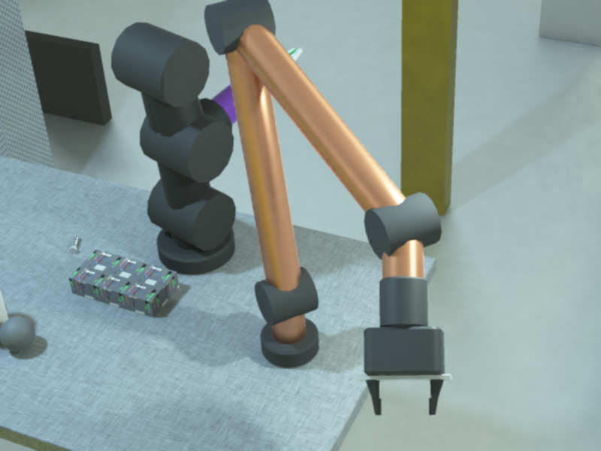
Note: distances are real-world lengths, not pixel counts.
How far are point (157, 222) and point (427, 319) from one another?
0.674 m

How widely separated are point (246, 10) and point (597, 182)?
2128 millimetres

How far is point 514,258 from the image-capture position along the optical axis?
313.2cm

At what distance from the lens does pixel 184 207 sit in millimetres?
1899

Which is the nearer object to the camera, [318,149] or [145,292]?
[318,149]

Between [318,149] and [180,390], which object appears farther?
[180,390]

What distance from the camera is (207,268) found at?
76.87 inches

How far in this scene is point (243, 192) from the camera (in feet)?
11.317

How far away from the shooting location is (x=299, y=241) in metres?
2.019

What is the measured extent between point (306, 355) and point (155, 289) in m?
0.296

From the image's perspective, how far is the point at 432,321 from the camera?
2943mm

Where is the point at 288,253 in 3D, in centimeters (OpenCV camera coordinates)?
(-1.7, 4.2, 167.5)

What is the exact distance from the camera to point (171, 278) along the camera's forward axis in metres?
1.901

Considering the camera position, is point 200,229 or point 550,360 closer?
point 200,229

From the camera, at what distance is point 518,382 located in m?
2.751

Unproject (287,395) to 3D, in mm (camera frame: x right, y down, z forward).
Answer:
(-20, 259, 1719)

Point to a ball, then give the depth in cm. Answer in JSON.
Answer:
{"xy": [17, 334], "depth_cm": 179.0}

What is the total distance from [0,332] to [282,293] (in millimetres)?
473
